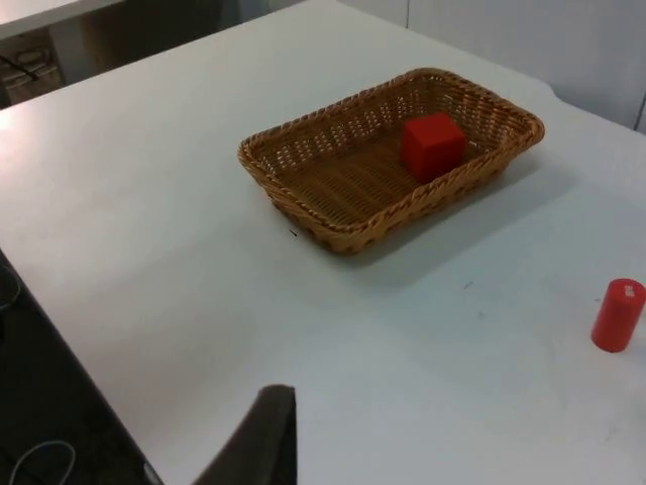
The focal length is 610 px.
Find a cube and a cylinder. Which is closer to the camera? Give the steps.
Cube: pixel (432, 148), depth: about 63.3 cm
Cylinder: pixel (618, 314), depth: about 48.7 cm
Compare the depths: 48.7 < 63.3
Closer: cylinder
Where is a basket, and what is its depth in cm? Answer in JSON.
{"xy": [343, 239], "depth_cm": 56.0}
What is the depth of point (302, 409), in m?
0.482
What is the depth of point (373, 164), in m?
0.700
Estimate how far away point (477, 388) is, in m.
0.492
